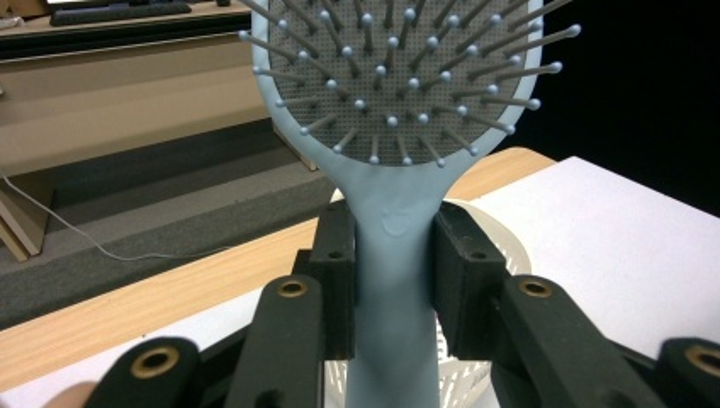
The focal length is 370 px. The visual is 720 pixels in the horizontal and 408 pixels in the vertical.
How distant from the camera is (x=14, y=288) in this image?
4.072 feet

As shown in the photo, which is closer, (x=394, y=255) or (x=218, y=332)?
(x=394, y=255)

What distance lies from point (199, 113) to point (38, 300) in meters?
0.854

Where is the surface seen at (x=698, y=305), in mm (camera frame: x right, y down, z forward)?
(310, 92, 336)

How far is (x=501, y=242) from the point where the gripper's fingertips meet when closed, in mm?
192

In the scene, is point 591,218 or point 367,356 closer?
point 367,356

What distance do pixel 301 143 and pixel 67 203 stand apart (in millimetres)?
2036

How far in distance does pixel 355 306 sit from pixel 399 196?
0.033 meters

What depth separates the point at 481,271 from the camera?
0.076 metres

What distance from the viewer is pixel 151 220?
154.9cm

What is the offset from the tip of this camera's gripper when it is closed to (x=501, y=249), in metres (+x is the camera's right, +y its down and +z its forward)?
(0.097, 0.026, 0.166)

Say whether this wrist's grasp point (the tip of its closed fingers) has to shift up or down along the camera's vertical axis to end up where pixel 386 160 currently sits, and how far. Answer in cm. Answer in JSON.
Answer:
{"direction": "up", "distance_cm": 1.8}

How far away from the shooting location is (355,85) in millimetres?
84

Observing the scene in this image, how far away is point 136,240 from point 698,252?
5.347 feet

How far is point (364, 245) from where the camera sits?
9.5 cm

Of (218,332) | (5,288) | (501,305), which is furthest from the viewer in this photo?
(5,288)

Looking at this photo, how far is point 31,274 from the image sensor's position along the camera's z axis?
1294mm

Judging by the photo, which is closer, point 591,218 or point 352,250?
point 352,250

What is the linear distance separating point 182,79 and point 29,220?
0.776 m

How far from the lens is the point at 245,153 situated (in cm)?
201.7

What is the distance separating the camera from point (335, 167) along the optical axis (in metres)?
0.090

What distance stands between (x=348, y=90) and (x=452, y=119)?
0.025m

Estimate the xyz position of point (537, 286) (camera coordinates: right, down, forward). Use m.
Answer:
(0.035, 0.016, 0.072)

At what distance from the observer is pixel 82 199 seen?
167.4 centimetres

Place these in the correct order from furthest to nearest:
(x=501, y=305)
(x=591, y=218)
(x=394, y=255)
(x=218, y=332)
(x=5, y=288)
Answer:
1. (x=5, y=288)
2. (x=591, y=218)
3. (x=218, y=332)
4. (x=394, y=255)
5. (x=501, y=305)

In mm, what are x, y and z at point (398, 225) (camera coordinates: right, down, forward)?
(9, 5, 93)

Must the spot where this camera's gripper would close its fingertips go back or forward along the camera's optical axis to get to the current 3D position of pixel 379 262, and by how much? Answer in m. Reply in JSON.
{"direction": "back", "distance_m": 0.019}
